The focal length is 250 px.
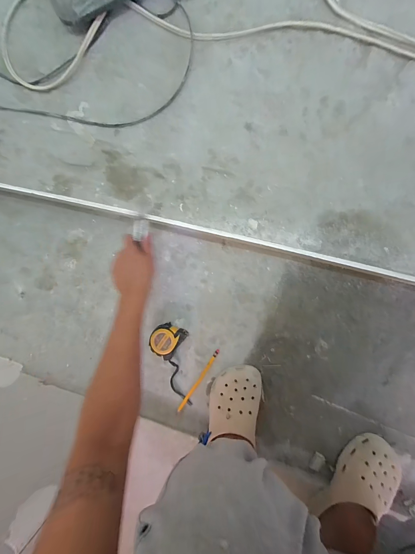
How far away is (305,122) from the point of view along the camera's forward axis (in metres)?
0.565

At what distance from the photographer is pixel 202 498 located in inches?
7.19

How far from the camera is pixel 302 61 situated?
1.858 feet

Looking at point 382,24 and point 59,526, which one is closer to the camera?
point 59,526

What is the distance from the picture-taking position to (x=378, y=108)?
54.4 centimetres

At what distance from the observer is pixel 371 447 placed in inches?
20.46

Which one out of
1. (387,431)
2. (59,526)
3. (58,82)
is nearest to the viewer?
(59,526)

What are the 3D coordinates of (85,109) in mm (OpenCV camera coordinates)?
(-306, -418, 631)

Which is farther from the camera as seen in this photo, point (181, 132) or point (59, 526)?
point (181, 132)

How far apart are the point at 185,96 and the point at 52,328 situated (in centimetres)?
66.1

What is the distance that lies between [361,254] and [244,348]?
0.335m

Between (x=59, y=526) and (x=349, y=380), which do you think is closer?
(x=59, y=526)

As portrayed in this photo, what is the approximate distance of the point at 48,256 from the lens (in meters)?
0.643

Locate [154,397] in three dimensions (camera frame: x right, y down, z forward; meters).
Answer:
(-0.129, 0.295, 0.616)

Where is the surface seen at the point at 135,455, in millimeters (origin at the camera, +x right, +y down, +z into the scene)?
(-145, 362, 511)

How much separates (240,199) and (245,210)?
0.028 meters

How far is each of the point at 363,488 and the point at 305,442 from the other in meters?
0.122

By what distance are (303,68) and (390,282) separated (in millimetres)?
513

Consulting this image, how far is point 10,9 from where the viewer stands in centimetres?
64.3

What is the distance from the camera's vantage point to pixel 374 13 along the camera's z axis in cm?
56.2

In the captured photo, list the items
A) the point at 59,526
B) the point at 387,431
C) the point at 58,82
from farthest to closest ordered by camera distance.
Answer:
the point at 58,82 → the point at 387,431 → the point at 59,526

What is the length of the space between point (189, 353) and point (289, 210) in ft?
1.337

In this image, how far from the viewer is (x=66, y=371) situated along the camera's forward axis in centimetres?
62.9
